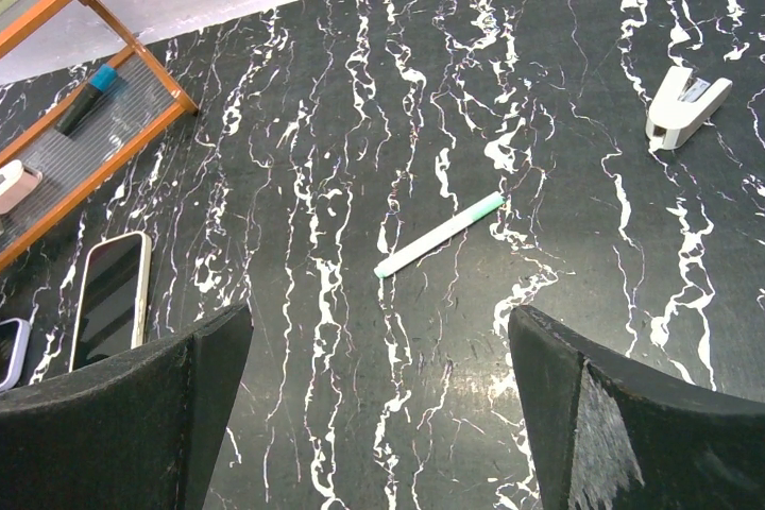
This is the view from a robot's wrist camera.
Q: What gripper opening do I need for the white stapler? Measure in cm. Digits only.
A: 4.2
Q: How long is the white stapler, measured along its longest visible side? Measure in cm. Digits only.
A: 6.2
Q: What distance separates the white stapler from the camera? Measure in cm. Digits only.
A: 34.8
